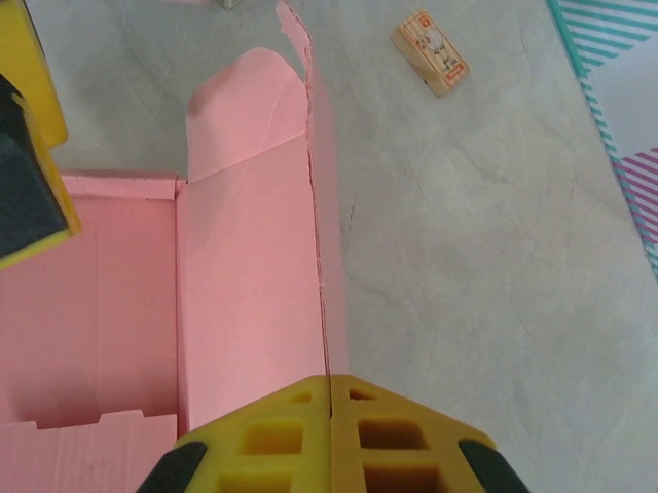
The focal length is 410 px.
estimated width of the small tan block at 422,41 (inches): 1.3
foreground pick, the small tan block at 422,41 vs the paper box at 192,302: paper box
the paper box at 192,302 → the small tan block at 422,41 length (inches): 9.6
